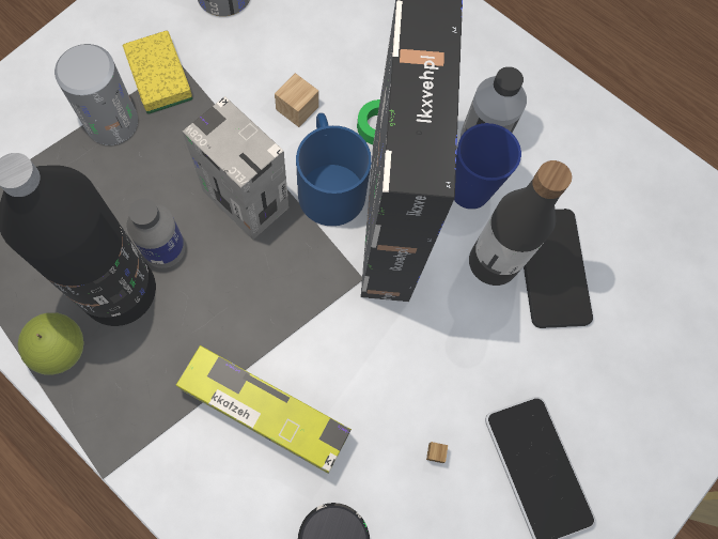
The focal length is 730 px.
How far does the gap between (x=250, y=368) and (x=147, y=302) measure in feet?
0.46

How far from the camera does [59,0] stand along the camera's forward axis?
2.01 m

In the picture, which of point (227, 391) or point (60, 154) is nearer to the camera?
point (227, 391)

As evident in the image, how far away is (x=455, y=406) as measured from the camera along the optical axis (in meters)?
0.81

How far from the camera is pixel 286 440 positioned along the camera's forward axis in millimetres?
753

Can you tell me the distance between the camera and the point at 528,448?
2.613 ft

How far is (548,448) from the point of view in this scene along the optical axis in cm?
79.8

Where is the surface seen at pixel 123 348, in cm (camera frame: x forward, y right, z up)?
(81.1, -26.8, -8.9)

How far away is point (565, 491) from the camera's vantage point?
78.5 cm

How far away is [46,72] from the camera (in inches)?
36.26

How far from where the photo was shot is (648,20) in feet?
6.84

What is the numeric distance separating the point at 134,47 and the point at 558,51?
4.726ft

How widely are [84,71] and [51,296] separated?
10.22 inches

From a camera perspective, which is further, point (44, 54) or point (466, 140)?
point (44, 54)

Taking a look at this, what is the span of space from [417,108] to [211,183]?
0.31 m

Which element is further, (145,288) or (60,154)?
(60,154)

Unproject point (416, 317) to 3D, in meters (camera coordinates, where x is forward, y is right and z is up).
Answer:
(0.845, 0.066, -0.055)
